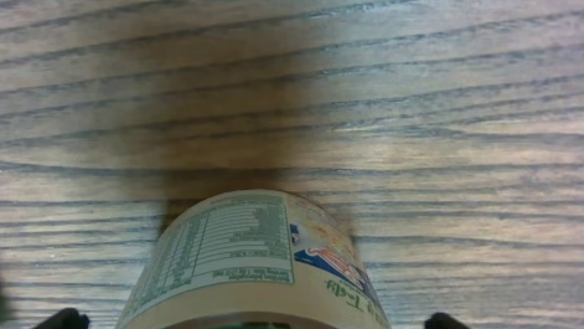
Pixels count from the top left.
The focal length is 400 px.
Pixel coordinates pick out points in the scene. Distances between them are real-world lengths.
[INFO] point [398, 138] to point [115, 117] dist: 81 mm
[INFO] point [222, 121] depth estimate: 114 mm
[INFO] point [398, 138] distance to camera: 120 mm
[INFO] depth at point [112, 45]: 105 mm
